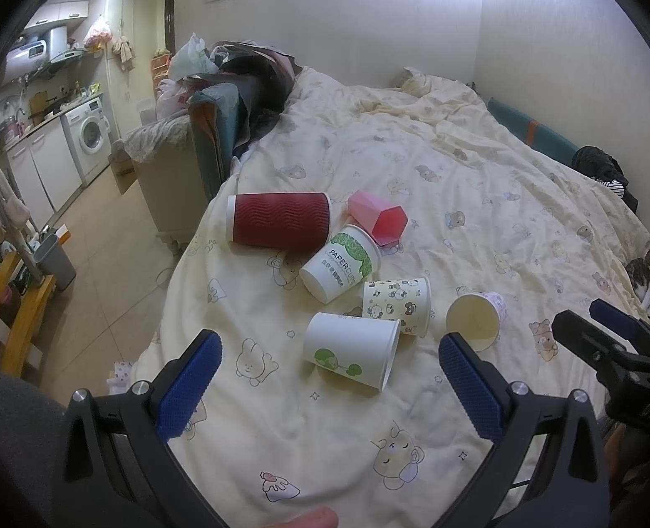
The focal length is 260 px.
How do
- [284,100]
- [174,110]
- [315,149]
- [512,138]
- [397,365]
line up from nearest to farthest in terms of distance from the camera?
[397,365], [315,149], [174,110], [512,138], [284,100]

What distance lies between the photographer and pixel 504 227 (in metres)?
0.431

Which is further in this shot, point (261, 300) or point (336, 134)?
point (336, 134)

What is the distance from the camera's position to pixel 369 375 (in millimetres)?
199

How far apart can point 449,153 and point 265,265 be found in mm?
724

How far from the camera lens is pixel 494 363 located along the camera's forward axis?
25.2cm

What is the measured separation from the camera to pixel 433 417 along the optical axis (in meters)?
0.206

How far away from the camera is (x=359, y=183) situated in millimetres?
508

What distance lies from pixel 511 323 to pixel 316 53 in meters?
1.675

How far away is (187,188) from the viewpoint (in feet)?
2.462

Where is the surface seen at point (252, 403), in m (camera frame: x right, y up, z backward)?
(-0.065, -0.124, -0.196)

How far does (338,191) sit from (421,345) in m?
0.328

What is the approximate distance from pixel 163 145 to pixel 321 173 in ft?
1.737

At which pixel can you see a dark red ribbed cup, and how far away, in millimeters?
(278,220), 302 millimeters

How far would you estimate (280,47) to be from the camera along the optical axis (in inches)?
44.33

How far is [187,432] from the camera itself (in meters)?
0.155

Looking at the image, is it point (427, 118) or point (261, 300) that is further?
point (427, 118)

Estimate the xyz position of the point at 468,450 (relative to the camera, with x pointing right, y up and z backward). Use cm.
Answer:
(14.2, -18.8, -17.6)
